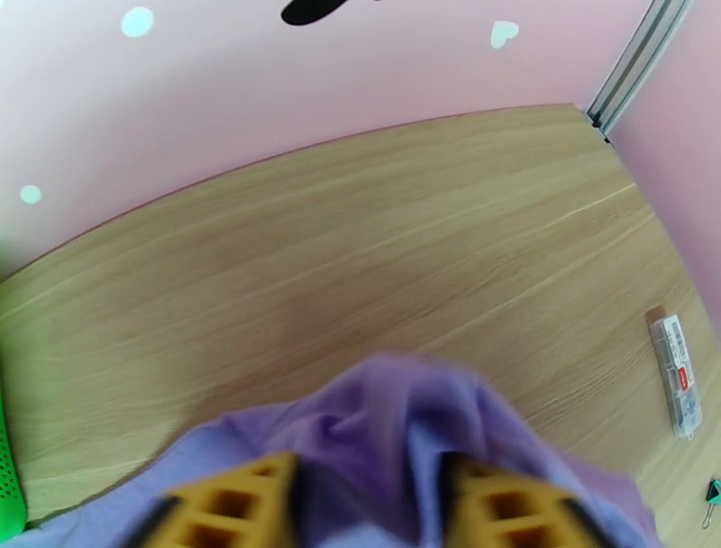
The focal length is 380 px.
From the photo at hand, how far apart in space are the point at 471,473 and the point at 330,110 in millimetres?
301

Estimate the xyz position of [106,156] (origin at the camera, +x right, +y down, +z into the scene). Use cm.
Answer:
(-20.5, -9.9, 23.1)

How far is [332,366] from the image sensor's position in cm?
25.3

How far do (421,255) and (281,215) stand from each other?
4.52 inches

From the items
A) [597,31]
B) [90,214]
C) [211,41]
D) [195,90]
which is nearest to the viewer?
[211,41]

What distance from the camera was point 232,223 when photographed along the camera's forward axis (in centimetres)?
28.8

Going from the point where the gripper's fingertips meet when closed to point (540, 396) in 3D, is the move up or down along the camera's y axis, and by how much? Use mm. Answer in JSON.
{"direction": "down", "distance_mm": 39}

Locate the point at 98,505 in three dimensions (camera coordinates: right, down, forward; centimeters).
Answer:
(-20.1, 16.7, 18.3)

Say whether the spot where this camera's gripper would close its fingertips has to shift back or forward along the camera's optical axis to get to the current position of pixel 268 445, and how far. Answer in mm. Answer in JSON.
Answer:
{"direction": "forward", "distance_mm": 124}

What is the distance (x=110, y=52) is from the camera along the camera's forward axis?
0.162 m

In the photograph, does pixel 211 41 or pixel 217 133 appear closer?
pixel 211 41

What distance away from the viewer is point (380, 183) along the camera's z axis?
31.7 centimetres

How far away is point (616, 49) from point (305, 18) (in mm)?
401

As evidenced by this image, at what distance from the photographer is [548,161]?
35.5cm

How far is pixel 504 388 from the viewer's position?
25.6 centimetres

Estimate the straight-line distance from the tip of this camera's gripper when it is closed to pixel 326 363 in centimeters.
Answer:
16.6

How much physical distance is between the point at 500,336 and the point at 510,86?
0.893 feet

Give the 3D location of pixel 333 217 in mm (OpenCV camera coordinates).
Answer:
(-26, -51, 299)

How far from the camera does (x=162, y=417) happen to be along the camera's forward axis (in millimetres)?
224

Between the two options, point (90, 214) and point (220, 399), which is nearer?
point (220, 399)

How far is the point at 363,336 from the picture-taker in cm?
26.3

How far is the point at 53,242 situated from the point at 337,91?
0.305 m

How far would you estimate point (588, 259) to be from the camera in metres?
0.311

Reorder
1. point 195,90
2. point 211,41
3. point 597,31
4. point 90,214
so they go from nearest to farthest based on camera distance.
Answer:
1. point 211,41
2. point 195,90
3. point 90,214
4. point 597,31

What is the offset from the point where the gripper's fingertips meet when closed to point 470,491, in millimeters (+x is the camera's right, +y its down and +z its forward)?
(20, -4, -22)

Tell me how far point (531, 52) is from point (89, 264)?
1.546 ft

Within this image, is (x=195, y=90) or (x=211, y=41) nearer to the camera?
(x=211, y=41)
